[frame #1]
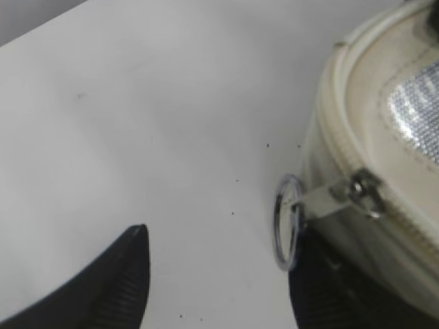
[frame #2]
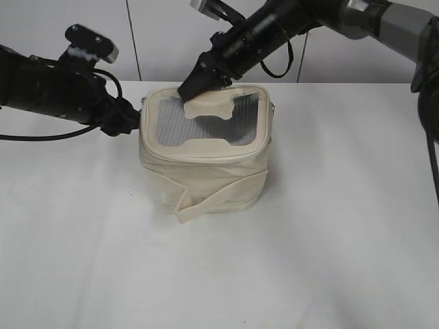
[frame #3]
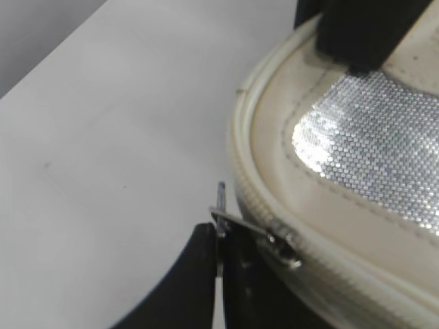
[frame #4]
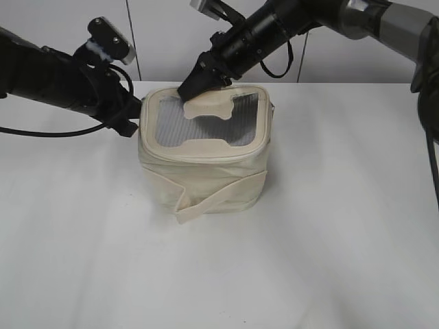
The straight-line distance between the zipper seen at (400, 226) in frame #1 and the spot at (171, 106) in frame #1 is 214 mm.
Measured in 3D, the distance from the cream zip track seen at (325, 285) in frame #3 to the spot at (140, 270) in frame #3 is 175 mm.
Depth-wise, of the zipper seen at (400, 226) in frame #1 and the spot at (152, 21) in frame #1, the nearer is the zipper seen at (400, 226) in frame #1.
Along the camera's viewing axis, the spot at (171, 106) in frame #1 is 277 mm out.
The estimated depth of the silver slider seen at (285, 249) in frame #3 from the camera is 84 mm.
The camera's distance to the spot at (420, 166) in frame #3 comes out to 93 mm.
